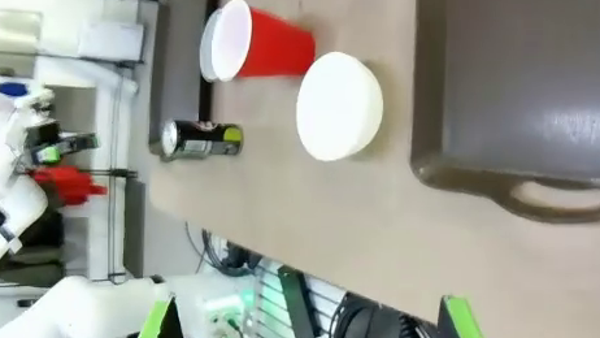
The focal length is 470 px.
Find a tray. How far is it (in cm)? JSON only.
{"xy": [561, 74], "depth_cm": 32.8}
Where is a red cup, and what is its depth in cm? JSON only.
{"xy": [256, 44], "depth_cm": 52.1}
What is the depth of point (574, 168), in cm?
32.1
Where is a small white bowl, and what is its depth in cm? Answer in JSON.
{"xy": [339, 113], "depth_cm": 47.8}
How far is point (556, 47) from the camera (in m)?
0.33
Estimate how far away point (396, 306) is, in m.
0.47
